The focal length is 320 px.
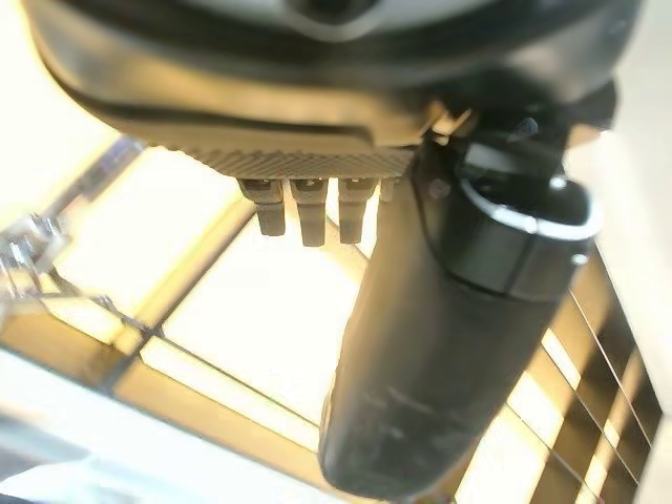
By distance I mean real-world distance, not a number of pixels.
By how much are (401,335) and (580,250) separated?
0.032 m

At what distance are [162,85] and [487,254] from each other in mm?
54

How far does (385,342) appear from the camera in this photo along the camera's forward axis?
63 mm

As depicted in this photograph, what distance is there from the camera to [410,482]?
0.080 meters

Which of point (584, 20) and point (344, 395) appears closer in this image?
point (584, 20)

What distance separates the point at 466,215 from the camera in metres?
0.047

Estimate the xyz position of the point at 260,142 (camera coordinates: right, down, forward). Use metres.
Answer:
(-0.016, -0.023, 0.058)

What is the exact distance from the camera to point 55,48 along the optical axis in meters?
0.042

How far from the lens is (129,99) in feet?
0.157

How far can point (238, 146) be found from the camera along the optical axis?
0.200ft

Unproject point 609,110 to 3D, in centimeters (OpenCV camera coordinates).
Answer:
(4.4, -2.6, 5.3)

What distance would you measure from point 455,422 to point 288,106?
2.67 inches

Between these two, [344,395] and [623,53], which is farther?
[344,395]

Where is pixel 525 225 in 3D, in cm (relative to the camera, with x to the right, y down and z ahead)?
(2.5, -0.6, 4.6)

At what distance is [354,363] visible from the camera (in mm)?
72

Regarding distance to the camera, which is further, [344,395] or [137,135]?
[344,395]

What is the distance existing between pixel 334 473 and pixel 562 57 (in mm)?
99

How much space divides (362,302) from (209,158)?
1.77 inches

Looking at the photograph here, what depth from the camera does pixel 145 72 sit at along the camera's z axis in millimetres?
44

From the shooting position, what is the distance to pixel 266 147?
0.061 meters

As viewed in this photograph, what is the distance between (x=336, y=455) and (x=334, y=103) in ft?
0.267
